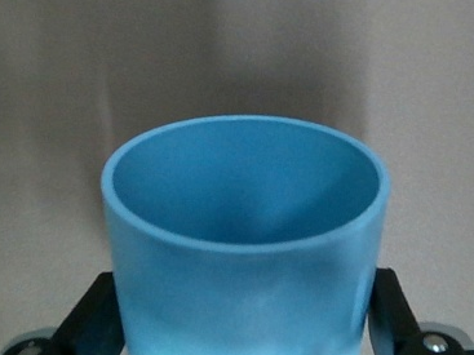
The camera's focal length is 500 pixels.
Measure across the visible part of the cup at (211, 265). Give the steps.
True span ≈ 6.8 cm
Opposite edges: (114, 265), (375, 265)
Span in pixels = 375 - 114 = 261 px
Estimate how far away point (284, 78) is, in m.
0.184
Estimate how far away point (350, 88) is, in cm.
18.7
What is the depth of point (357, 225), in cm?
12.2
